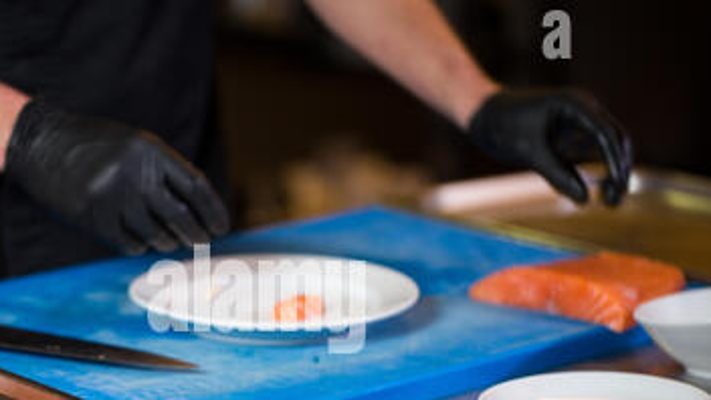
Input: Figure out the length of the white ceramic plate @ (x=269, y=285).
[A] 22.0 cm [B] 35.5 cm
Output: A
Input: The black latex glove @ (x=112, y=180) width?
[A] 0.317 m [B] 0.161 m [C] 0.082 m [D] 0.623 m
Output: C
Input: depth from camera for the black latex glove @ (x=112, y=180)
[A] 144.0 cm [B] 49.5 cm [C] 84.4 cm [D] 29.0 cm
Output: A
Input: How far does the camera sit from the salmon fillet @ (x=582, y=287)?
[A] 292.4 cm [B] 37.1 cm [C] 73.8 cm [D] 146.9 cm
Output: D
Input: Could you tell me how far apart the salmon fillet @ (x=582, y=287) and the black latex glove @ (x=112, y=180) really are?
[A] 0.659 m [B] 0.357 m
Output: B
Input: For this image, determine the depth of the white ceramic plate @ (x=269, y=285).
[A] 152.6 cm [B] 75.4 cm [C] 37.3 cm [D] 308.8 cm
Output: A
